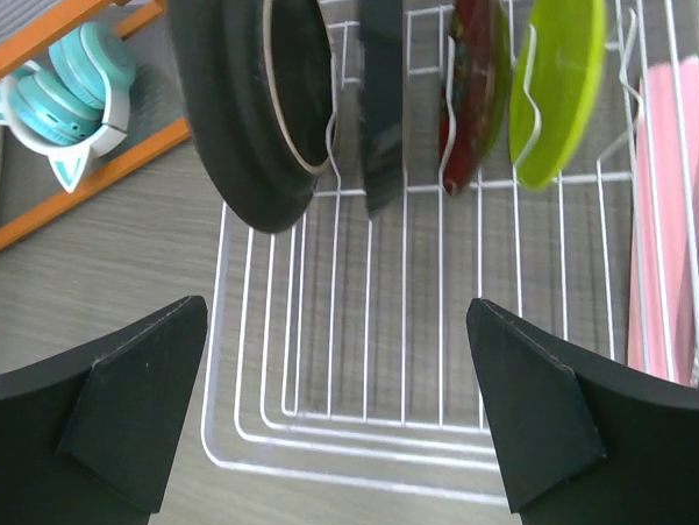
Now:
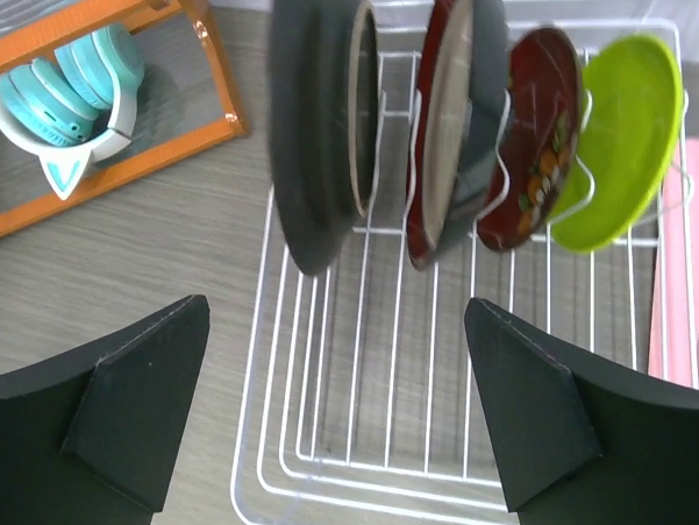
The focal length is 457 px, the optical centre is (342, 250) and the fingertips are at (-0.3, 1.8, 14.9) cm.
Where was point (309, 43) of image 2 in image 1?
[215, 3]
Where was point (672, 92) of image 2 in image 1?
[594, 11]
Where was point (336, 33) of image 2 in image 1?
out of view
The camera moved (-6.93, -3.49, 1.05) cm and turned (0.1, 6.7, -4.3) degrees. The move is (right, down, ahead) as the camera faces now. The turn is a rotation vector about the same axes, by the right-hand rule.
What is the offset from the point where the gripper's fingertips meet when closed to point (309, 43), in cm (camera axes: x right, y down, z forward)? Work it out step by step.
Match in image 1: (215, 3)
Lens distortion: small
Without the rotation = (215, 3) rotated by (-0.1, -6.7, 4.3) degrees = (175, -17)
Disparity in x = 175 - 309 = -134 px
Pixels from centre = 175 - 342 = -167 px
Depth = (focal length * move right - pixels from centre * move ahead) / disparity = (457 * (-6.93) - (-167) * 1.05) / (-134) = (-3167.01 - (-175.35)) / (-134) = -2991.66 / (-134) = 22.3 cm
Right of the camera = (x - centre x) * depth / focal length = (309 - 342) * 22.3 / 457 = -1.6 cm
Down from the camera = (y - centre y) * depth / focal length = (43 - 250) * 22.3 / 457 = -10.1 cm
Offset = (right, down, depth) - fingertips = (-1.6, -10.1, 22.3) - (-0.3, 1.8, 14.9) = (-1.3, -11.9, 7.4) cm
If I closed now, would that point be between the fingertips? no
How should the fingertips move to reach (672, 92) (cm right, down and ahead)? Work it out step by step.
Match in image 1: (594, 11)
Lens distortion: small
Without the rotation = (594, 11) rotated by (-0.1, -6.7, 4.3) degrees = (544, 42)
Disparity in x = 544 - 672 = -128 px
Pixels from centre = 544 - 342 = 202 px
Depth = (focal length * move right - pixels from centre * move ahead) / disparity = (457 * (-6.93) - 202 * 1.05) / (-128) = (-3167.01 - 212.1) / (-128) = -3379.11 / (-128) = 26.4 cm
Right of the camera: about 19.4 cm
Down from the camera: about -9.3 cm
Offset = (right, down, depth) - fingertips = (19.4, -9.3, 26.4) - (-0.3, 1.8, 14.9) = (19.7, -11.1, 11.5) cm
If I closed now, would that point be between the fingertips? no
